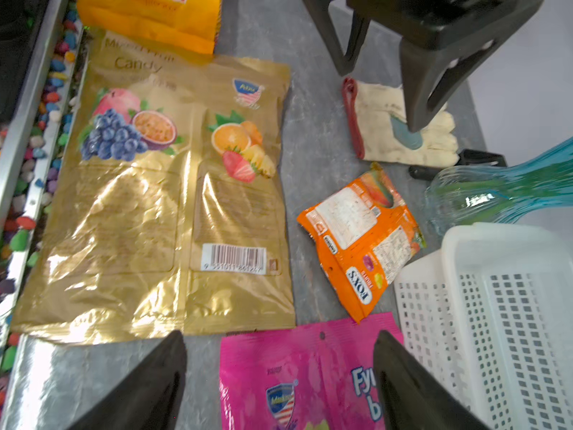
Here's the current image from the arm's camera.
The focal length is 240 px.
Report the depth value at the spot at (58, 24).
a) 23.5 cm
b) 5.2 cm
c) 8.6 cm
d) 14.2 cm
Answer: a
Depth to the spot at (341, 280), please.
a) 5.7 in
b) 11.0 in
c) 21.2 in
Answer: b
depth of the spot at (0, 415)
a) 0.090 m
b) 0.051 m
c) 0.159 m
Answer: c
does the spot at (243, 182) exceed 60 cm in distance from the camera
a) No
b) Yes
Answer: a
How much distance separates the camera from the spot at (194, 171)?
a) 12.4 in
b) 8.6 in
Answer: b
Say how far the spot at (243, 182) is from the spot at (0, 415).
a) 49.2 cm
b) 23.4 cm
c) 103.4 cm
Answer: b
